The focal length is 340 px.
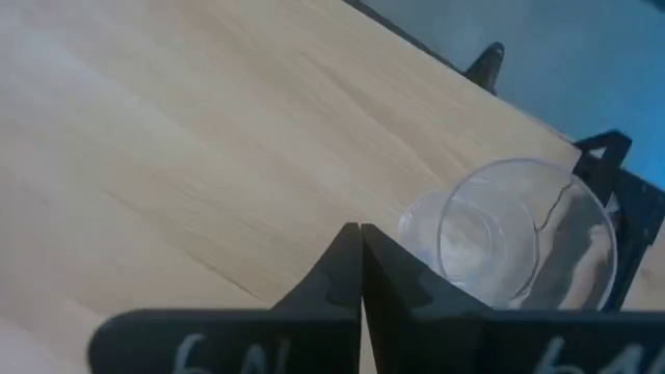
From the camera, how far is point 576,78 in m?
1.12

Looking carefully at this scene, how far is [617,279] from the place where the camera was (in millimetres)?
358

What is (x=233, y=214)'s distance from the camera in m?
0.21

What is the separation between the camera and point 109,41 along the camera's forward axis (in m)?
0.21

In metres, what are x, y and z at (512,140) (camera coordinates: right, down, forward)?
(0.122, -0.032, 0.229)

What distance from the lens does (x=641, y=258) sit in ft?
1.19

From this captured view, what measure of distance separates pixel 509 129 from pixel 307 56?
0.15m

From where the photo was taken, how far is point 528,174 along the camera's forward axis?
228 mm

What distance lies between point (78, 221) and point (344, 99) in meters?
0.31

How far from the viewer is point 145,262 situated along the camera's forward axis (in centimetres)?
34.1

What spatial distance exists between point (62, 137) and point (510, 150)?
0.29 metres

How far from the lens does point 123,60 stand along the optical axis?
0.21m

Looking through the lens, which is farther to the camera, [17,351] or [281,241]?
[17,351]

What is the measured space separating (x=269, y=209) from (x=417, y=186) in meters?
0.10

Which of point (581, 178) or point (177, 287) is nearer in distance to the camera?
point (581, 178)

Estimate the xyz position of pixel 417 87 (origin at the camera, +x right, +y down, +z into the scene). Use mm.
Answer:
(56, -68, 227)

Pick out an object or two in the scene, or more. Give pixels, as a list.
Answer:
- clear glass (522, 236)

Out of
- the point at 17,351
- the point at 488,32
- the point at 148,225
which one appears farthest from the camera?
the point at 488,32
